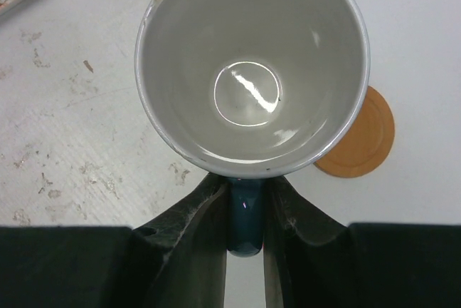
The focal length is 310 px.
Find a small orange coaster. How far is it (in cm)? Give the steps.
Location: (361, 150)
Opposite edges: (339, 176), (388, 106)
Size in the image = √((388 − 339)² + (176 − 106)²) = 85 px
True size ≈ 8.2 cm
Depth = focal length × true size / size in the image = 310 × 8.2 / 85 = 29.9 cm
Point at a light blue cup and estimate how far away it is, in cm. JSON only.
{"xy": [252, 51], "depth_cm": 15.0}
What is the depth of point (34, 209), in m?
0.256
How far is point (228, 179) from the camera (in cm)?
12.0
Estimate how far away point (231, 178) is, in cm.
12.1
